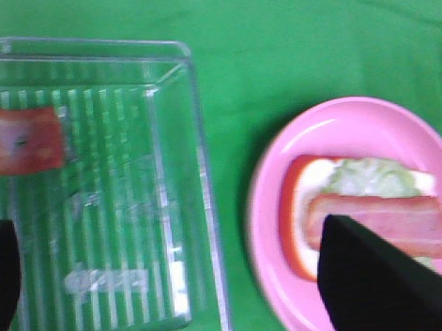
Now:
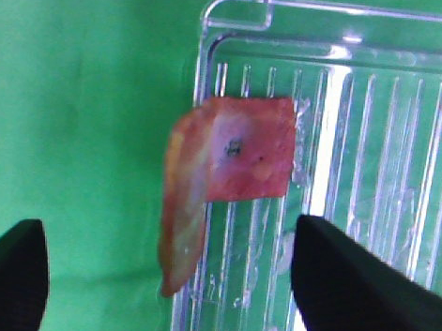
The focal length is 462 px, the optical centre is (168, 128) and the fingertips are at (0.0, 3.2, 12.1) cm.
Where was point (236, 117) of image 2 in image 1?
[17, 122]
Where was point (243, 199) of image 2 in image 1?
[33, 172]
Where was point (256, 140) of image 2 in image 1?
[35, 134]
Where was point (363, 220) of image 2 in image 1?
[122, 178]
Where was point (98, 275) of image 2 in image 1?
out of view
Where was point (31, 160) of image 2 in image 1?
out of view
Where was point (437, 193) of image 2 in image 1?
[165, 154]
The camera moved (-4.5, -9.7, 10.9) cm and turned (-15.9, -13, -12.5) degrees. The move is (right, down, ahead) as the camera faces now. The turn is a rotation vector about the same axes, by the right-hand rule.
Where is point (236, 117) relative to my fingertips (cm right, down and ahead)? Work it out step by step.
Same point in image 1: (17, 122)
Lens distortion: small
Corrected for the turn = (17, 122) rotated by (15.9, 13, 12.5) degrees = (141, -28)
Shift in y = -28 − 117 = -145 px
Pixels from centre = -28 − 128 = -156 px
Depth = (focal length × move down − pixels from centre × move ahead) / shift = (462 × (-9.7) − (-156) × 10.9) / (-145) = (-4481.4 − (-1700.4)) / (-145) = -2781 / (-145) = 19.2 cm
Right of the camera = (x − centre x) × depth / focal length = (236 − 168) × 19.2 / 462 = 2.8 cm
Down from the camera = (y − centre y) × depth / focal length = (117 − 128) × 19.2 / 462 = -0.5 cm
Offset = (right, down, depth) − fingertips = (2.8, -0.5, 19.2) − (0.0, 3.2, 12.1) = (2.8, -3.7, 7.1) cm
Would closing now pinch that exact spot? no
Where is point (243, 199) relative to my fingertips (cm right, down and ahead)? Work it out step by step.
Same point in image 1: (33, 172)
Lens distortion: small
Corrected for the turn = (33, 172) rotated by (15.9, 13, 12.5) degrees = (148, 25)
Shift in y = 25 − 199 = -174 px
Pixels from centre = 25 − 128 = -103 px
Depth = (focal length × move down − pixels from centre × move ahead) / shift = (462 × (-9.7) − (-103) × 10.9) / (-174) = (-4481.4 − (-1122.7)) / (-174) = -3358.7 / (-174) = 19.3 cm
Right of the camera = (x − centre x) × depth / focal length = (243 − 168) × 19.3 / 462 = 3.1 cm
Down from the camera = (y − centre y) × depth / focal length = (199 − 128) × 19.3 / 462 = 3.0 cm
Offset = (right, down, depth) − fingertips = (3.1, 3.0, 19.3) − (0.0, 3.2, 12.1) = (3.1, -0.2, 7.2) cm
Would closing now pinch that exact spot? no
